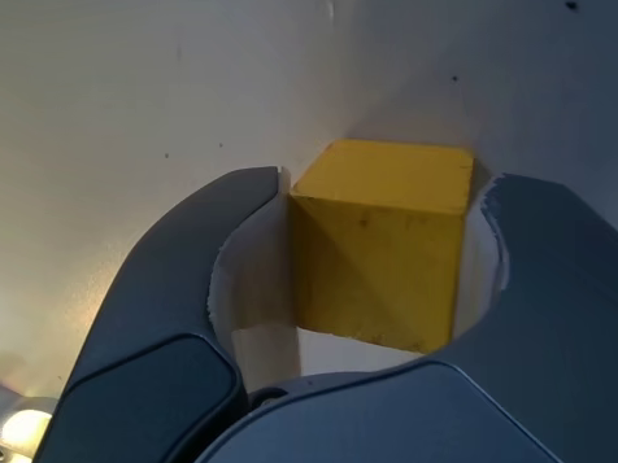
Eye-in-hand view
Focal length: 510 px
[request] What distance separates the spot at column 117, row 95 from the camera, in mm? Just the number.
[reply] 167
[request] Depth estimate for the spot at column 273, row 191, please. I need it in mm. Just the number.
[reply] 103
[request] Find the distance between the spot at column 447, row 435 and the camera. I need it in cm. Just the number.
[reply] 5.6
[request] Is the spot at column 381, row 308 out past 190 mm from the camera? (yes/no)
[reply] no
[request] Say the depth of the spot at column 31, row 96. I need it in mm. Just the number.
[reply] 180
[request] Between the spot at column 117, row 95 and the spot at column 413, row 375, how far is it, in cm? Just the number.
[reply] 14.5
